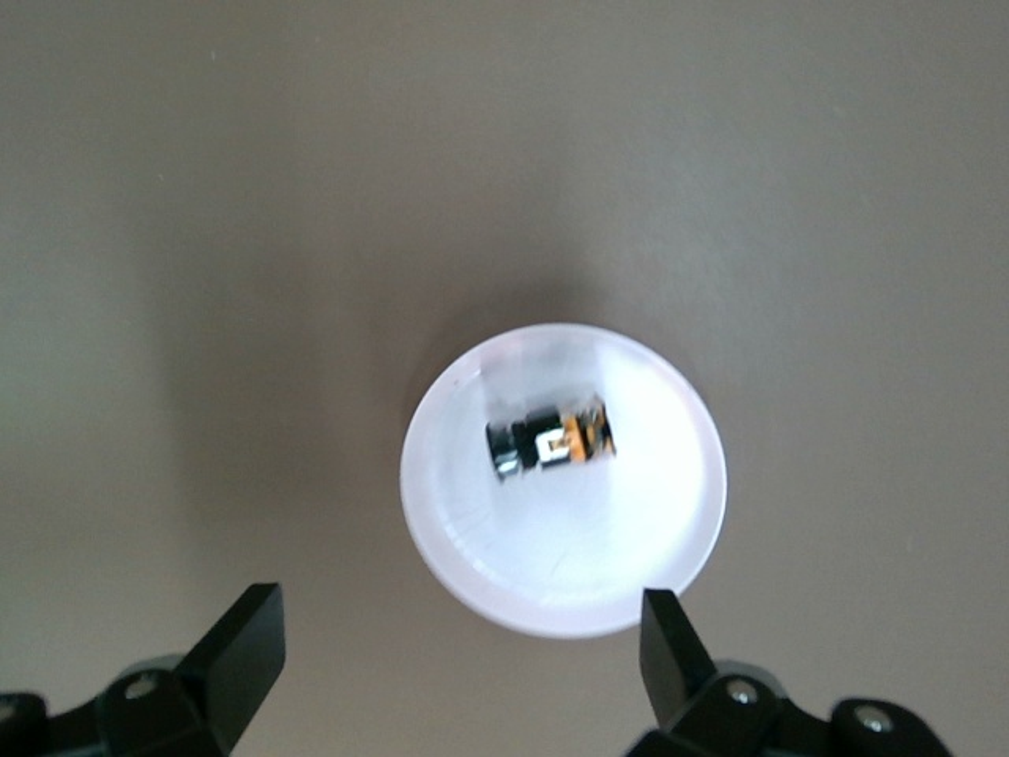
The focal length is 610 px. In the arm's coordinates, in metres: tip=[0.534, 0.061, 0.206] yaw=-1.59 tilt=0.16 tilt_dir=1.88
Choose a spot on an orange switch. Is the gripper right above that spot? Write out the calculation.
Orange switch: at (549, 440)
Spot straight below the gripper: (531, 443)
Offset right in the picture ≈ 0.010 m
Offset up in the picture ≈ 0.002 m
Picture right, in the arm's axes = (cos(yaw), sin(yaw)) = (cos(-1.59), sin(-1.59)) = (-0.019, -1.000)
Picture up, in the arm's axes = (-sin(yaw), cos(yaw)) = (1.000, -0.019)
Move = offset right · picture right + offset up · picture up = 0.010 · (-0.019, -1.000) + 0.002 · (1.000, -0.019) = (0.002, -0.010) m
New position = tip + move = (0.534, 0.061) + (0.002, -0.010) = (0.536, 0.051) m
Distance to move = √(0.002² + (-0.010)²) = 0.010 m
Lined up (within 0.02 m)? 0.010 < 0.02, so yes
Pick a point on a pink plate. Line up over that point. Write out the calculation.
Pink plate: at (473, 536)
Spot straight below the gripper: (531, 443)
Offset right in the picture ≈ -0.039 m
Offset up in the picture ≈ -0.068 m
Picture right, in the arm's axes = (cos(yaw), sin(yaw)) = (cos(-1.59), sin(-1.59)) = (-0.019, -1.000)
Picture up, in the arm's axes = (-sin(yaw), cos(yaw)) = (1.000, -0.019)
Move = offset right · picture right + offset up · picture up = -0.039 · (-0.019, -1.000) + (-0.068) · (1.000, -0.019) = (-0.067, 0.040) m
New position = tip + move = (0.534, 0.061) + (-0.067, 0.040) = (0.467, 0.101) m
Distance to move = √((-0.067)² + 0.040²) = 0.078 m
Lined up before moving (within 0.02 m)? 0.078 ≥ 0.02, so no
